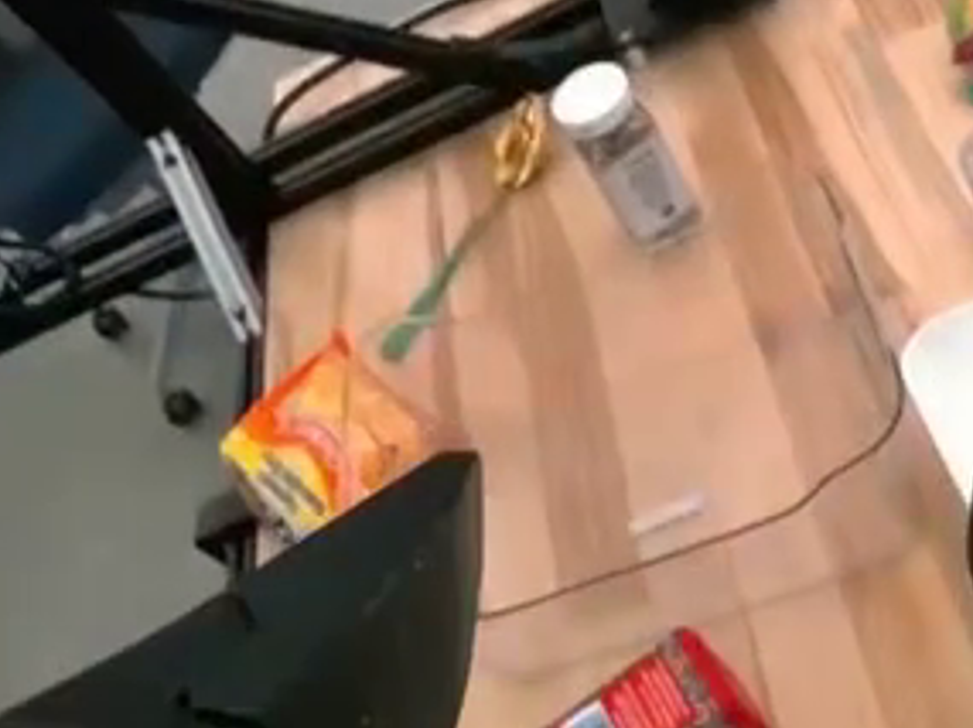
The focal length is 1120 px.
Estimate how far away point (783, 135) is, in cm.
68.1
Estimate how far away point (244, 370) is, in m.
0.756
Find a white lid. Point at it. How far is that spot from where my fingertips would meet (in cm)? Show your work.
Where the fingertips would meet: at (738, 505), depth ~ 10.9 cm
White lid: at (595, 100), depth ~ 60.1 cm
Forward = object depth - fingertip depth = 60.1 - 10.9 = 49.2 cm
Right of the fingertips ~ -2.9 cm
Down from the fingertips ~ -13.5 cm
Total distance = sqrt(forward**2 + right**2 + down**2) = sqrt(49.2**2 + (-2.9)**2 + (-13.5)**2) = 51.1 cm
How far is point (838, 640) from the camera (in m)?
0.487
